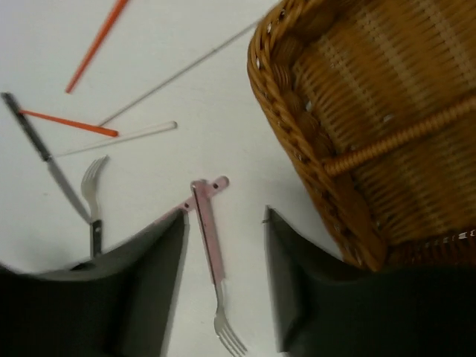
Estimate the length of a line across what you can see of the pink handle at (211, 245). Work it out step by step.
Actual size ≈ 12.3 cm
Endpoints: (198, 181), (220, 283)
Apparent size = sqrt((220 - 198)^2 + (283 - 181)^2) = 104 px
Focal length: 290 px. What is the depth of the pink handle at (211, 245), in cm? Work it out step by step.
Depth = focal length * actual size / apparent size = 290 * 12.3 / 104 = 34.3 cm
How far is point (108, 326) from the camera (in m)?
0.062
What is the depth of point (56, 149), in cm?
42.3
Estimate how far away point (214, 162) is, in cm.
29.7
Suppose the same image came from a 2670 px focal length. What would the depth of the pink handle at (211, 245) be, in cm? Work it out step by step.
Depth = focal length * actual size / apparent size = 2670 * 12.3 / 104 = 315.8 cm
